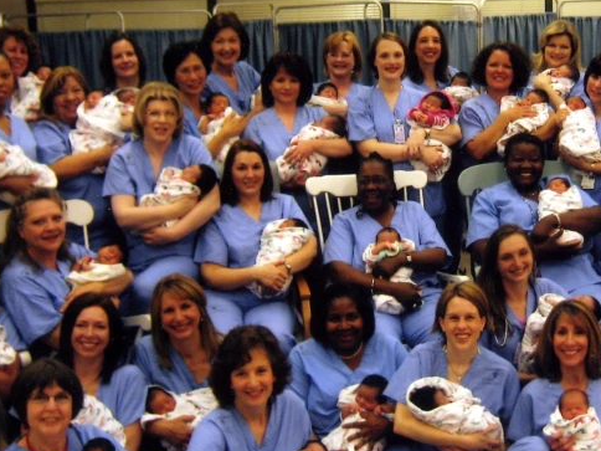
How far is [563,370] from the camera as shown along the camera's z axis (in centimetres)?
327

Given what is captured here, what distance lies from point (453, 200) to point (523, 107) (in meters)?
0.51

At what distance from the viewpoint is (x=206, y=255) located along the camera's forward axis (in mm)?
3979

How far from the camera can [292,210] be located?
13.4 feet

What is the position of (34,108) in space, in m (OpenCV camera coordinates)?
(-1.07, -0.47, 4.38)

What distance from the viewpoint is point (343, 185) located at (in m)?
4.34

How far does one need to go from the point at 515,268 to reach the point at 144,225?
1.37 m

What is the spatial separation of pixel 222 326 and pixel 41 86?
139 cm

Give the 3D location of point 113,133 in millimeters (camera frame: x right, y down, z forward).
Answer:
(-732, -360, 4248)

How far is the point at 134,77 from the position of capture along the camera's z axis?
15.0 feet

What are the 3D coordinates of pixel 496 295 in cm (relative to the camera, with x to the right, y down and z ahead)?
(67, 24, 362)

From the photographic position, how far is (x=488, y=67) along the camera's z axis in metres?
4.57

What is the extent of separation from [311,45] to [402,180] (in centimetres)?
202

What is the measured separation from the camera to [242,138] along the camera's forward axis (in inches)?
172

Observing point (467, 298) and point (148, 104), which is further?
point (148, 104)

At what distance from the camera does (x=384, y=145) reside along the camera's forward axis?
441cm

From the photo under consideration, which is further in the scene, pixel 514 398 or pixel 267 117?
pixel 267 117

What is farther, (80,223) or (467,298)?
(80,223)

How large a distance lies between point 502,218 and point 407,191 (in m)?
0.53

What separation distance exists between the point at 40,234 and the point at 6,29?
1.24 metres

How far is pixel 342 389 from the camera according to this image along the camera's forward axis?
11.2 feet
